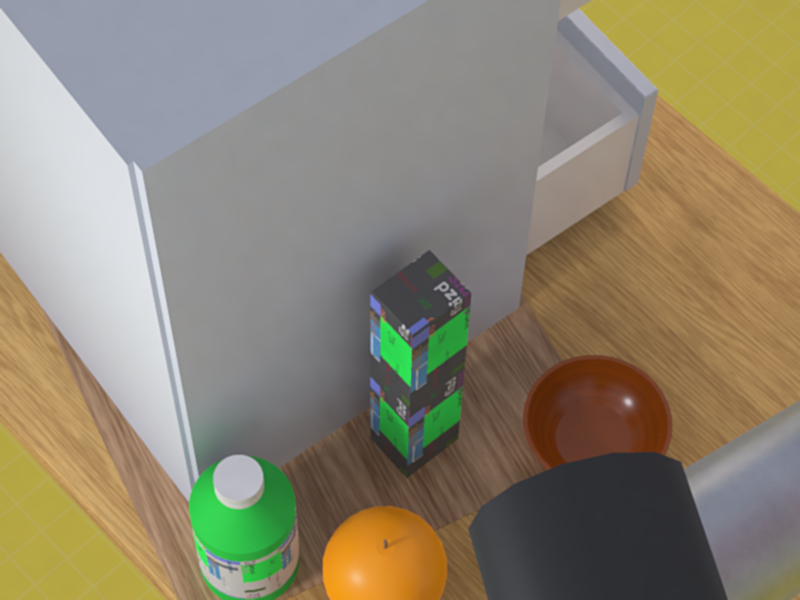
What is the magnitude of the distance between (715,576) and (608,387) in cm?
51.4

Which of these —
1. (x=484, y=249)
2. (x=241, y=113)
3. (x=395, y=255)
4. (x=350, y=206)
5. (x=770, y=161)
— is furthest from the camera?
(x=770, y=161)

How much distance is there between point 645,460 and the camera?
2.854ft

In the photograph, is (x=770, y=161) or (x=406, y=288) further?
(x=770, y=161)

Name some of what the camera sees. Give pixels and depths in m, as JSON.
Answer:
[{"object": "box", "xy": [417, 362], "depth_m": 1.207}]

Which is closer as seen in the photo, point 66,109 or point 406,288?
point 66,109

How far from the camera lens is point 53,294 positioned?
4.403ft

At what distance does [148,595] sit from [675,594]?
1.43 m

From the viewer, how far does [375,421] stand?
133.2 cm

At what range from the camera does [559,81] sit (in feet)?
4.65

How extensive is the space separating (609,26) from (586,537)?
1803 mm

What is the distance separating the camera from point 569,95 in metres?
1.42

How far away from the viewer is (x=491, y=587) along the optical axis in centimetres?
87.9

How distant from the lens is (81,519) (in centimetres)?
224.2

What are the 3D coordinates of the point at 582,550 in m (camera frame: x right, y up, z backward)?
(0.077, -0.106, -0.844)

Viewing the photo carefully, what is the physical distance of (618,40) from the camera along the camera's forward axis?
2.57 m

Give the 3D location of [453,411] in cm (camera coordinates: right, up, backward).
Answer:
(3.5, -7.3, -131.8)

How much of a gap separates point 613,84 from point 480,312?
18.1cm
